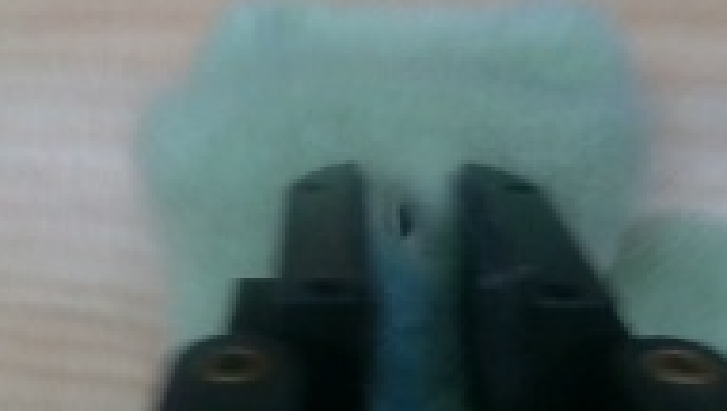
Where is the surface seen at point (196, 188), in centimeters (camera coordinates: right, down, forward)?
(-2.0, -0.2, 9.7)

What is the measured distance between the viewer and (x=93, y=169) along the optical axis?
0.138m

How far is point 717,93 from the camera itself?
5.30 inches

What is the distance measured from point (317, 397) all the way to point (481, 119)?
0.122 ft

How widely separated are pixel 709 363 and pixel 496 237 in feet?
0.068

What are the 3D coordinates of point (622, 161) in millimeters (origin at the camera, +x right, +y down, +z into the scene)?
(28, -5, 92)

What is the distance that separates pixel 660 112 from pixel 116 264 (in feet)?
0.296

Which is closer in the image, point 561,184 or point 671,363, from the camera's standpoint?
point 671,363

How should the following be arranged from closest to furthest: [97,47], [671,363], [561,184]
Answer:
[671,363] < [561,184] < [97,47]

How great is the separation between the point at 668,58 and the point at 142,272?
9.2cm

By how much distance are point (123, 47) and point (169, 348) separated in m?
0.057

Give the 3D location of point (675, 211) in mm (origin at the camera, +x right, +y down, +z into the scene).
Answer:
(47, 1, 127)

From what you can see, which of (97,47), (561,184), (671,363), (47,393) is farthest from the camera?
(97,47)

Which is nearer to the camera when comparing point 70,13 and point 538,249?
point 538,249

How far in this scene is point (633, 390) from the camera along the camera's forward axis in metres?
0.065

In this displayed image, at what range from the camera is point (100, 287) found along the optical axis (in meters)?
0.130

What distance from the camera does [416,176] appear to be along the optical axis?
91 mm

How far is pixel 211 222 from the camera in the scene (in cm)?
9.6

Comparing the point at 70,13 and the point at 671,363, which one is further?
the point at 70,13

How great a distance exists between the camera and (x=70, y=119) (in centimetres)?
14.3

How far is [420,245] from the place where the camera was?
9.0cm

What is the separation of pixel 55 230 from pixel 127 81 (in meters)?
0.030

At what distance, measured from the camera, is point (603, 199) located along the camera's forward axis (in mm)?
92
